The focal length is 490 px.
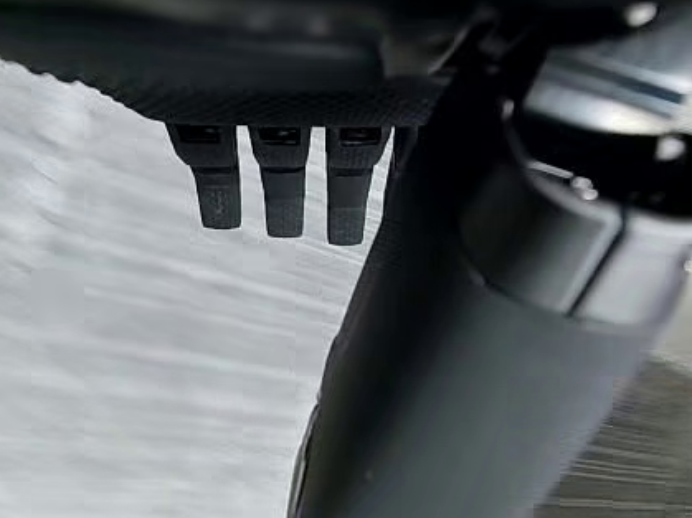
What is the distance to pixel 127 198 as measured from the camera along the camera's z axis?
1.978 feet

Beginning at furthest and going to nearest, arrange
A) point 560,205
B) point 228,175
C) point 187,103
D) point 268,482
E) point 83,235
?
point 268,482, point 83,235, point 228,175, point 187,103, point 560,205

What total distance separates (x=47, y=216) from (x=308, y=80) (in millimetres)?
597

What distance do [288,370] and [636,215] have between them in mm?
722

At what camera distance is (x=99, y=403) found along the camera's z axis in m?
0.573

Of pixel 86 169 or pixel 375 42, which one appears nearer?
pixel 375 42

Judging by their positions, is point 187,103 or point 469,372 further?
point 187,103

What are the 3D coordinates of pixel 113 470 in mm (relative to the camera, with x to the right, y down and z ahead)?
(-283, 258, 579)

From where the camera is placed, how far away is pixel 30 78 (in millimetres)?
543

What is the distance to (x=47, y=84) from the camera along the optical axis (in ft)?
1.813

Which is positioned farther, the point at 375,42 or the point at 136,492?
the point at 136,492

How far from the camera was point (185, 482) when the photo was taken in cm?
63.4

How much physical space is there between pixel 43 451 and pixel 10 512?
0.068 meters

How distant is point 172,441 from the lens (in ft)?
2.054

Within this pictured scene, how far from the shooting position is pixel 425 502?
6.2 cm

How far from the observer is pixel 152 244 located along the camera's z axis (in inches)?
24.43

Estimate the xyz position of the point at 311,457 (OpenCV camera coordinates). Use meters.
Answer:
(-0.005, 0.030, 0.075)

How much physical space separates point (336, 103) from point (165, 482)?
2.200 feet

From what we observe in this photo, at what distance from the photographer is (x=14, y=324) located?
52.3 centimetres

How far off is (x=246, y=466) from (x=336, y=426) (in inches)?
27.32

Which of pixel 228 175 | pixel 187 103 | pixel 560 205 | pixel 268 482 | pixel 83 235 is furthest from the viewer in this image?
pixel 268 482

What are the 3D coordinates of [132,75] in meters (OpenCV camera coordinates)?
(-0.025, -0.022, 0.057)

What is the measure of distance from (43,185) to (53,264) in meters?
0.091
